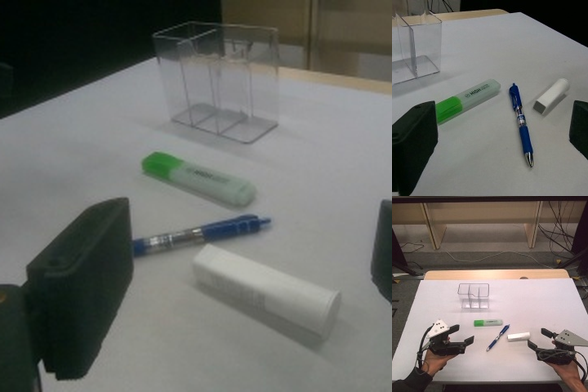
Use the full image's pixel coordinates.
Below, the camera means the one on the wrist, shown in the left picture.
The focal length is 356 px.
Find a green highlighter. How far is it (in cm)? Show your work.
Location: (199, 177)
Endpoints: (194, 192), (203, 167)
Span in the image = √((203 − 194)² + (192 − 167)²) = 27 px
True span ≈ 2.4 cm
Distance = focal length × true span / span in the image = 356 × 2.4 / 27 = 31.6 cm
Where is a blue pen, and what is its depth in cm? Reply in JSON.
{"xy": [201, 236], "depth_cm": 26.3}
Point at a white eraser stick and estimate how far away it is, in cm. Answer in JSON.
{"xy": [265, 289], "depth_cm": 19.9}
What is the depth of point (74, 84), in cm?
67.0
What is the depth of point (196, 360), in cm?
19.2
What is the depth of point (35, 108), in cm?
52.4
